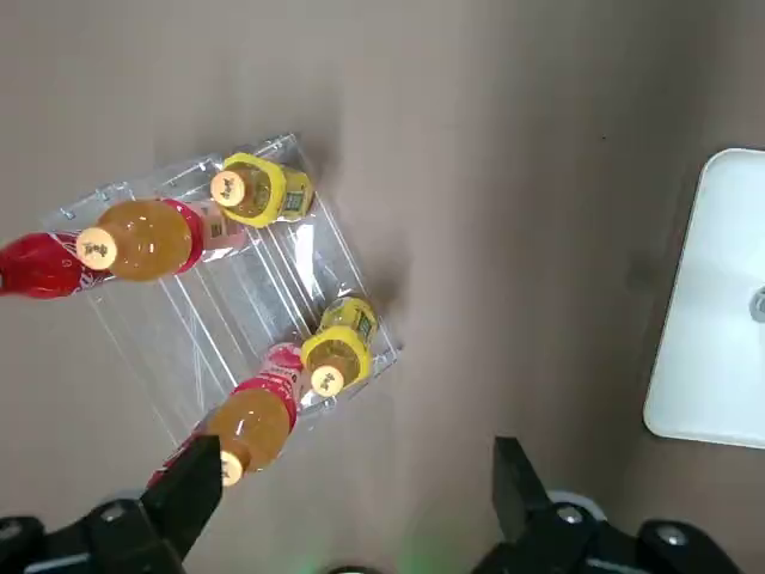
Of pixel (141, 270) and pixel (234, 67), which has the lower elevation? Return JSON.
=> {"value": "pixel (234, 67)"}
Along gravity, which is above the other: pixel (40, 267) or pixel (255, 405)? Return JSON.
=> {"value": "pixel (40, 267)"}
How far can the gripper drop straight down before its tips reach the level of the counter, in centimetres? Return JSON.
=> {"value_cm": 45.4}
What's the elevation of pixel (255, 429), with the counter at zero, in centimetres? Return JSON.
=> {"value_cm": 25.1}
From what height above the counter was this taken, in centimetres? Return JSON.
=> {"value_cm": 59.8}
